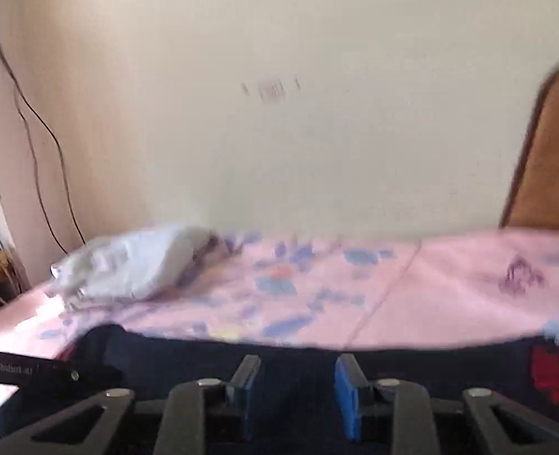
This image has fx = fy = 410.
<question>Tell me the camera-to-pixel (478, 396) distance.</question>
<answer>78 mm.</answer>
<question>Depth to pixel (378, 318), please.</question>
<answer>311 mm.</answer>
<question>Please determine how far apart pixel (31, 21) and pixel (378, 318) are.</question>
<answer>847 mm.</answer>
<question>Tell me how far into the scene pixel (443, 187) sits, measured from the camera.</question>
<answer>420 mm.</answer>
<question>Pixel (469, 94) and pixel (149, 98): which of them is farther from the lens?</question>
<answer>Pixel (149, 98).</answer>
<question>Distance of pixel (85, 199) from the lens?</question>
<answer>741 mm.</answer>
